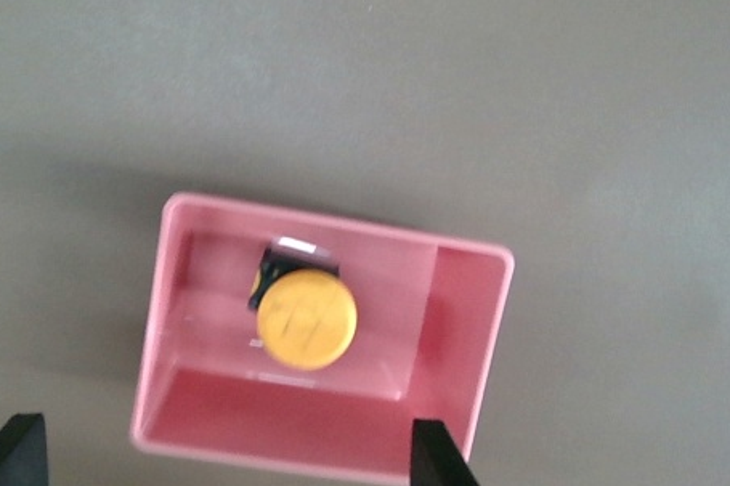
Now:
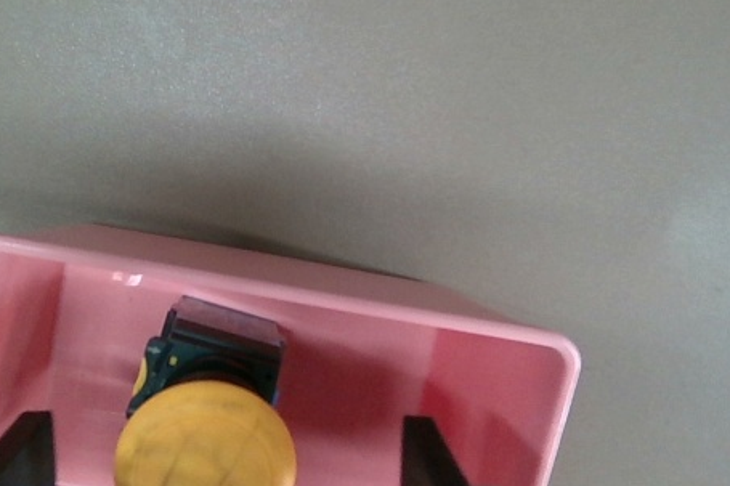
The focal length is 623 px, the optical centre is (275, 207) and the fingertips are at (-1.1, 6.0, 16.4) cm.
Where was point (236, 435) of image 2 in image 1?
[325, 298]
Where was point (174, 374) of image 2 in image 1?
[278, 278]
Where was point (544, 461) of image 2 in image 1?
[492, 332]
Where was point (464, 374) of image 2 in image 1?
[448, 281]
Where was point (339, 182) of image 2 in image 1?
[370, 166]
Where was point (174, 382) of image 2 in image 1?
[285, 274]
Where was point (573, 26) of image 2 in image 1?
[520, 63]
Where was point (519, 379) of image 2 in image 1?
[479, 280]
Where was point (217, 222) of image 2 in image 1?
[293, 193]
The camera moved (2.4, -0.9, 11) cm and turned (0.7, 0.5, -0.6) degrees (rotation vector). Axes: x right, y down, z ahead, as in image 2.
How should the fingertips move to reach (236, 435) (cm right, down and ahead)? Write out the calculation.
Match in image 1: (325, 298)
Lens distortion: small
Corrected for the turn = (325, 298) rotated by (-0.7, -0.5, 0.6) degrees = (319, 306)
Disparity in y = 306 - 435 = -129 px
Pixels from centre = 306 - 207 = 99 px
Depth = (focal length * move down - pixels from centre * move ahead) / disparity = (623 * (-0.9) - 99 * 11) / (-129) = (-560.7 - 1089) / (-129) = -1649.7 / (-129) = 12.8 cm
Right of the camera = (x - centre x) * depth / focal length = (236 - 275) * 12.8 / 623 = -0.8 cm
Down from the camera = (y - centre y) * depth / focal length = (435 - 207) * 12.8 / 623 = 4.7 cm
From the fingertips = (right, down, depth) - fingertips = (-0.8, 4.7, 12.8) - (-1.1, 6.0, 16.4) = (0.3, -1.3, -3.6) cm
Between the fingers? maybe
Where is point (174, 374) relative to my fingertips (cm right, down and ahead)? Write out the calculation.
Match in image 1: (278, 278)
Lens distortion: small
Corrected for the turn = (278, 278) rotated by (-0.7, -0.5, 0.6) degrees = (272, 286)
Disparity in x = 272 - 174 = 98 px
Pixels from centre = 272 - 275 = -3 px
Depth = (focal length * move right - pixels from centre * move ahead) / disparity = (623 * 2.4 - (-3) * 11) / 98 = (1495.2 - (-33)) / 98 = 1528.2 / 98 = 15.6 cm
Right of the camera = (x - centre x) * depth / focal length = (174 - 275) * 15.6 / 623 = -2.5 cm
Down from the camera = (y - centre y) * depth / focal length = (374 - 207) * 15.6 / 623 = 4.2 cm
From the fingertips = (right, down, depth) - fingertips = (-2.5, 4.2, 15.6) - (-1.1, 6.0, 16.4) = (-1.4, -1.8, -0.8) cm
Between the fingers? no
